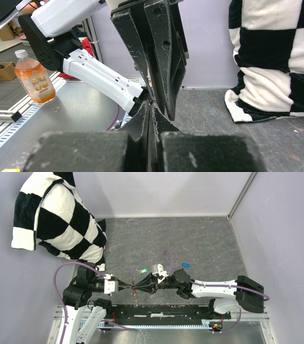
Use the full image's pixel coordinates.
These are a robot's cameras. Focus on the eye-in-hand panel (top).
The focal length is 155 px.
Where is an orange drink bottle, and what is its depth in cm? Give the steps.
Pixel: (34, 76)
Edges: (18, 50), (47, 101)
Span in the image = √((47 − 18)² + (101 − 50)²) = 59 px
Real span ≈ 20.0 cm
Depth = focal length × real span ÷ span in the image = 155 × 20.0 ÷ 59 = 52.5 cm
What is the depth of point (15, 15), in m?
0.325
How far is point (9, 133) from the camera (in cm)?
49.1
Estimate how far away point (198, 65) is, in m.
0.645
